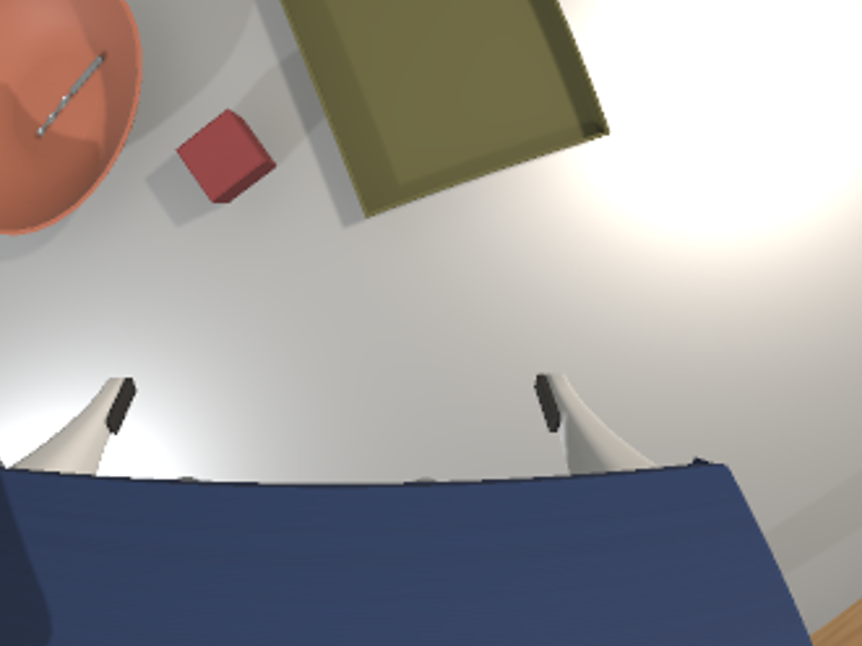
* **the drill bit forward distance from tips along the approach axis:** 24 centimetres
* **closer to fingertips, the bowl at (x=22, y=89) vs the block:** the block
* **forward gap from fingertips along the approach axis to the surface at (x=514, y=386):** 17 centimetres
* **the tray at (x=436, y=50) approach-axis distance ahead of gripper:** 25 centimetres
